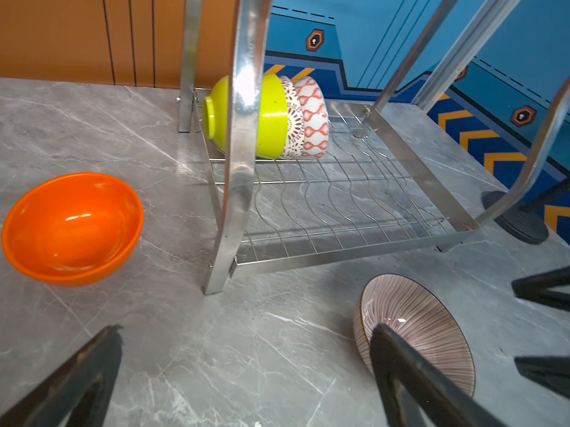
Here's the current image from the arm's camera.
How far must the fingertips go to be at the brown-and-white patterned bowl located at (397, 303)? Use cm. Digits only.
27.5

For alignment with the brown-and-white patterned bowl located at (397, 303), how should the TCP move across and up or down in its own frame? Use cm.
right: 17.3 and down: 15.4

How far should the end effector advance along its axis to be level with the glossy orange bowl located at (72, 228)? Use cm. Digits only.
15.9

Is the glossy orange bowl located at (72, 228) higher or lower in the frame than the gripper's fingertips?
higher

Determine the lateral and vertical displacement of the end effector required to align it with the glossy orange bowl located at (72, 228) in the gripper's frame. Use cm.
left: 18.0 and down: 6.2

